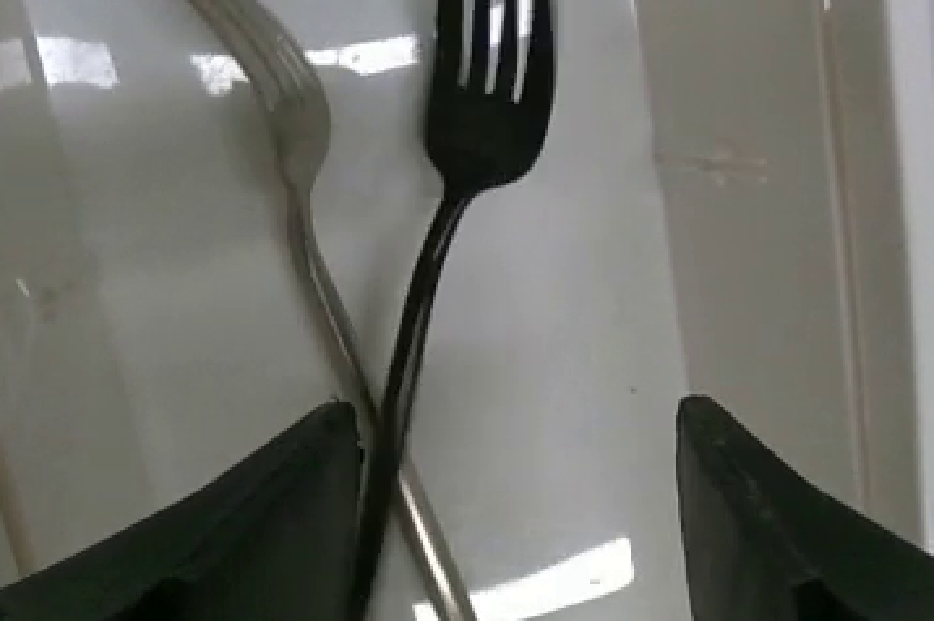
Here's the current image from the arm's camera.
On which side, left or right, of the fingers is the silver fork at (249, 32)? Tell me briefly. Looks like left.
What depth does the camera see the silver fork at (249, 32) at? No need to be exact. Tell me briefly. The camera is 20 cm from the silver fork at (249, 32).
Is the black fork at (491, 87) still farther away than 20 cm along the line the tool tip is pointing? no
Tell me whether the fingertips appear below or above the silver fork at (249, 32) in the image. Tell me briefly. In the image, the fingertips are below the silver fork at (249, 32).
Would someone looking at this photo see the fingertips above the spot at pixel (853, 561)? Yes.
